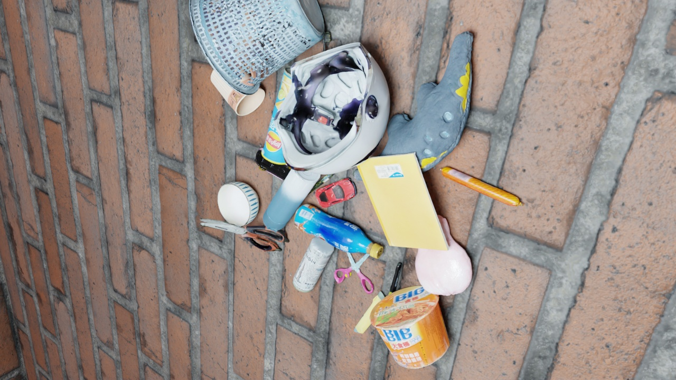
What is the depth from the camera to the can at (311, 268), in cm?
116.8
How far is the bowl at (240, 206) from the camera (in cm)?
124.4
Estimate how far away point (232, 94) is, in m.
1.075
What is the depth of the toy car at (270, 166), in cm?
115.6
